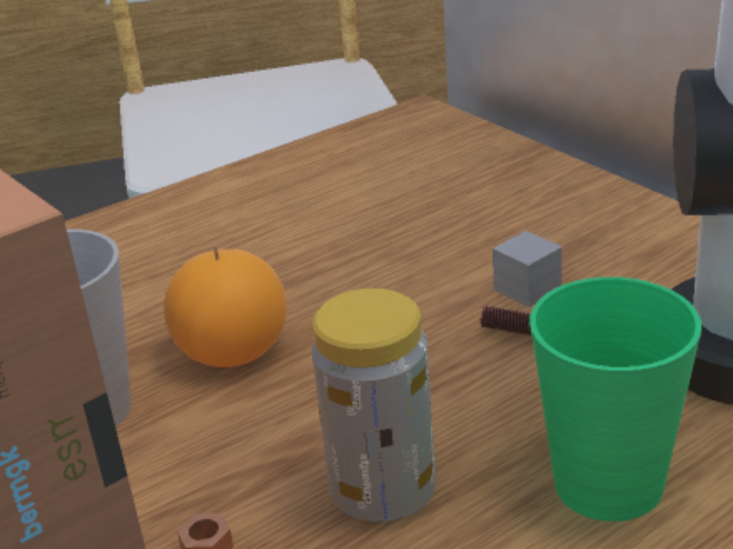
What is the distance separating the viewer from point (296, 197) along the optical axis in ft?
3.231

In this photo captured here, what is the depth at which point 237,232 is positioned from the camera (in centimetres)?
93.8

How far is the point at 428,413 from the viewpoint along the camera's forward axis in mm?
607

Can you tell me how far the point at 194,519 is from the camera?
0.624m

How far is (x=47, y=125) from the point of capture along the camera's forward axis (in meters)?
2.752

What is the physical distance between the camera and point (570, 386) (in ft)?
1.848

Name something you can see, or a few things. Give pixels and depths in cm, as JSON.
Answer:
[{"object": "jar", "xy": [374, 404], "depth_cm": 57.9}, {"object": "cup", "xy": [613, 406], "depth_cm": 55.8}, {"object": "block", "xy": [526, 267], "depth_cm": 78.7}]

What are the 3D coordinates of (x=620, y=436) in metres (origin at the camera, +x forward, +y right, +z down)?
(0.571, 0.131, 0.084)

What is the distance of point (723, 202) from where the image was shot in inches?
24.85

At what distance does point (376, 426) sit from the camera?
1.922ft
